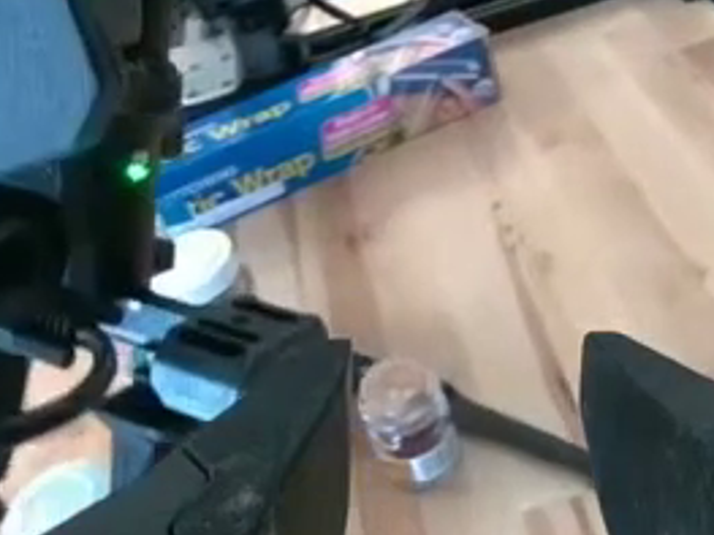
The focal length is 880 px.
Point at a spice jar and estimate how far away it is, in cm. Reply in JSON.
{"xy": [405, 406], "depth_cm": 39.2}
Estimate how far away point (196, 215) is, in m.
0.629
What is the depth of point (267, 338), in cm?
26.1
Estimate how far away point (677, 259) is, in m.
0.497
